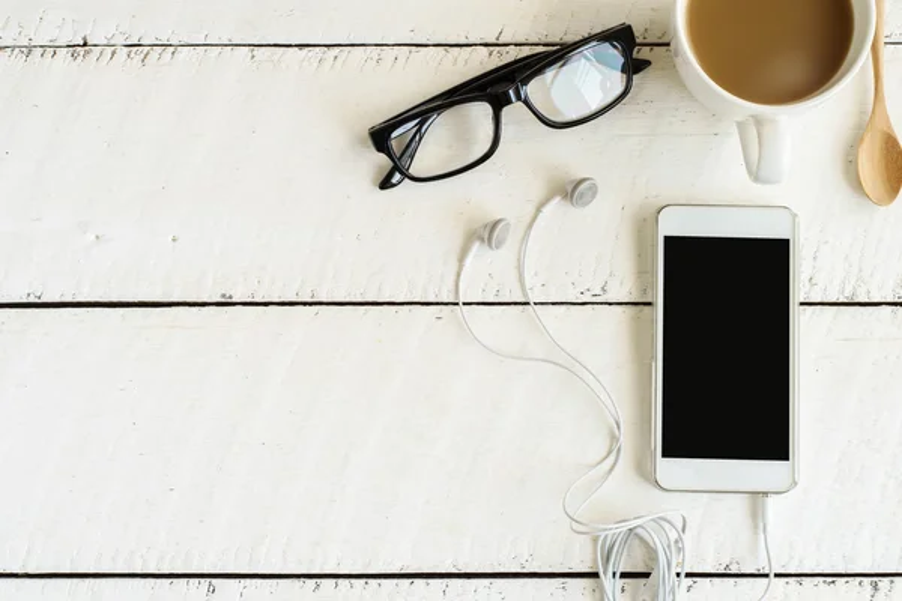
How far is the white smartphone at (725, 350) from the spot at pixel (248, 20)? [cm] Roughly 28.6 cm.
camera to the black eyeglass frame at (498, 98) distance pls
[cm] Roughly 61.6 cm.
In this photo, does the earbud at (576, 194) lie less than 30 cm from the point the shot was taken from? Return a boolean. False
If you stretched a string from the black eyeglass frame at (498, 98) straight to the eyeglasses at (487, 93), how long would it be? [cm] Looks like 0.5 cm.
